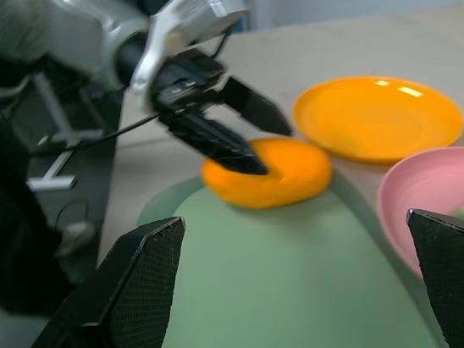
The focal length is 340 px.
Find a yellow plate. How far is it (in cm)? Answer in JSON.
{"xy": [369, 118], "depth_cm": 41.8}
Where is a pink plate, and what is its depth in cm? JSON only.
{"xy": [435, 179], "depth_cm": 31.3}
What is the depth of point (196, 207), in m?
0.308
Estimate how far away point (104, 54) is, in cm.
25.5
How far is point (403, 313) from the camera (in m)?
0.224
